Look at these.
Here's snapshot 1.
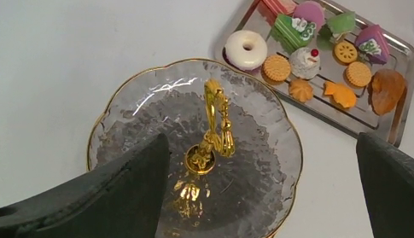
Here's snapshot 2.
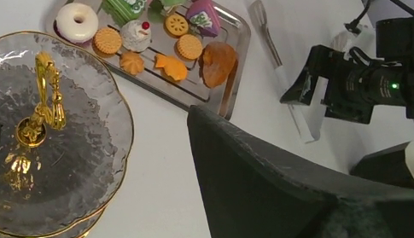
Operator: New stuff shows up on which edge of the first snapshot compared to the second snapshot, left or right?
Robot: left
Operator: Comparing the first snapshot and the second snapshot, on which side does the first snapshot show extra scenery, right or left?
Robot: left
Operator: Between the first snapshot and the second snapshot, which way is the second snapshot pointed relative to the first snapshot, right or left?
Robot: right
